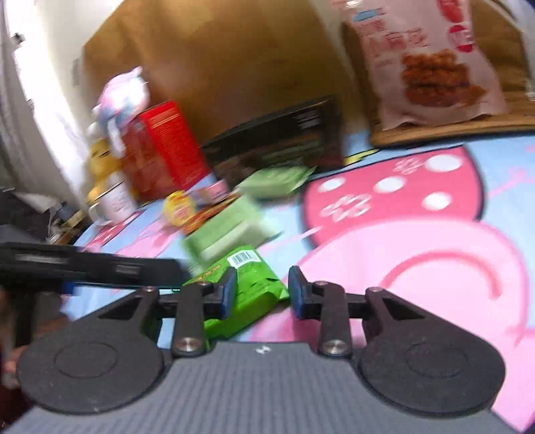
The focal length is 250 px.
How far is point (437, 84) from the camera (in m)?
0.229
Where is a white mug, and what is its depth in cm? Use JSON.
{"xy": [116, 202], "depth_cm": 52.2}
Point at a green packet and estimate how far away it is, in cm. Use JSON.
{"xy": [270, 183], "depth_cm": 26.9}
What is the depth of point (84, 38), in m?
0.468
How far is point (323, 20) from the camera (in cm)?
30.5
